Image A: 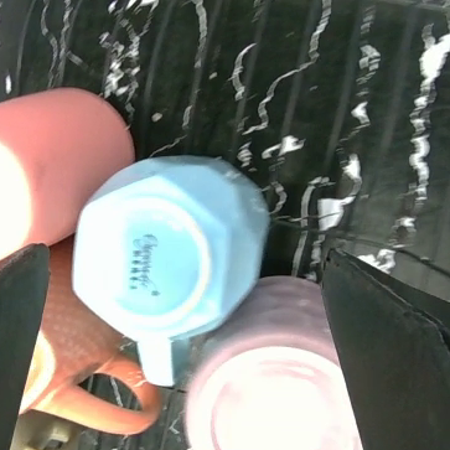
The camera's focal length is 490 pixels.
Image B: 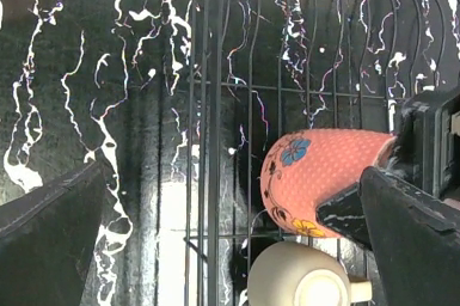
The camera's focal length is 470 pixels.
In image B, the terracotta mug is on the right.
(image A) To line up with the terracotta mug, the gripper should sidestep left.
